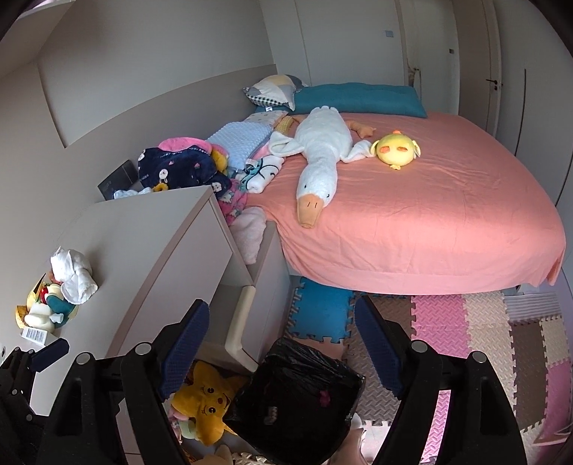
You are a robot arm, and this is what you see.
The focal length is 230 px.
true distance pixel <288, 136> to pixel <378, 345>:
53 inches.
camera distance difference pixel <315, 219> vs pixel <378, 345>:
26 inches.
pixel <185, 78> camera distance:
36 inches.
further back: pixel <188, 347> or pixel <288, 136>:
Pixel <288, 136>.
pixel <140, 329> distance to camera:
10 inches.
